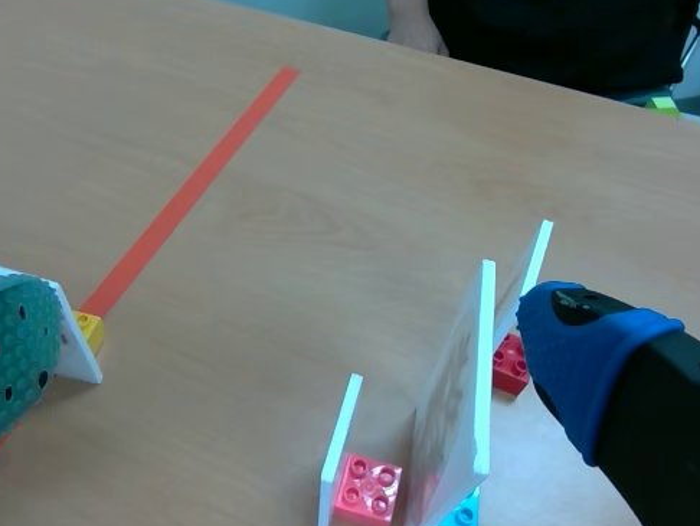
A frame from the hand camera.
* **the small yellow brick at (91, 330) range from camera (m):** 0.361
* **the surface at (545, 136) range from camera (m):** 0.550
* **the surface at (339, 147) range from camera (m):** 0.519
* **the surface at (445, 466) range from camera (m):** 0.232
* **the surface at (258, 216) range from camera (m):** 0.457
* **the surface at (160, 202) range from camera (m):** 0.461
